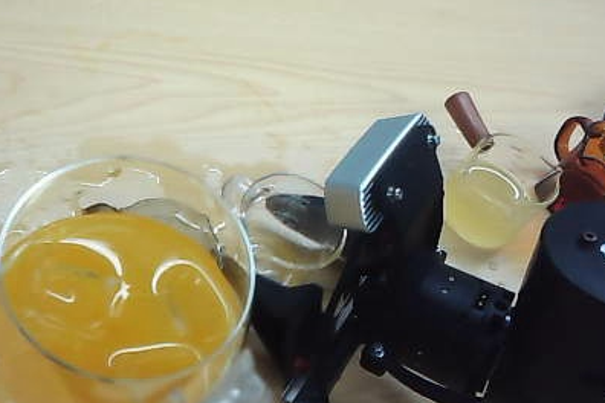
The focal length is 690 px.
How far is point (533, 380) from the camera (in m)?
0.297
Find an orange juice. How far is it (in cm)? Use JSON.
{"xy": [109, 303], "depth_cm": 20.1}
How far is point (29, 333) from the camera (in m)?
0.189
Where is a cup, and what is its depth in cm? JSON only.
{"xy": [503, 185], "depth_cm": 48.0}
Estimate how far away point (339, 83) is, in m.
0.543
